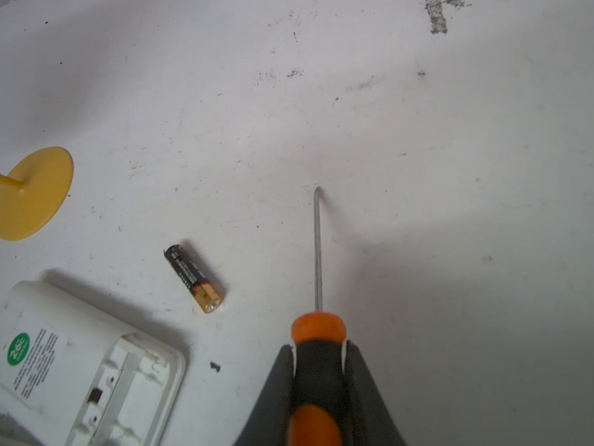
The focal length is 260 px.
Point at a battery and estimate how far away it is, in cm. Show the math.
Pixel: (195, 281)
Opposite edges: (170, 246), (215, 308)
Span in the image = sqrt((215 - 170)^2 + (308 - 246)^2) = 77 px
Real span ≈ 4.4 cm
Depth = focal length * real span / span in the image = 260 * 4.4 / 77 = 14.9 cm
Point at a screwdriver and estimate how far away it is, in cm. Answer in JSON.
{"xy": [319, 331], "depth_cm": 8.5}
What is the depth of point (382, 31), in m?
0.18
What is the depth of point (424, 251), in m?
0.13
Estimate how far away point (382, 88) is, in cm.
16.3
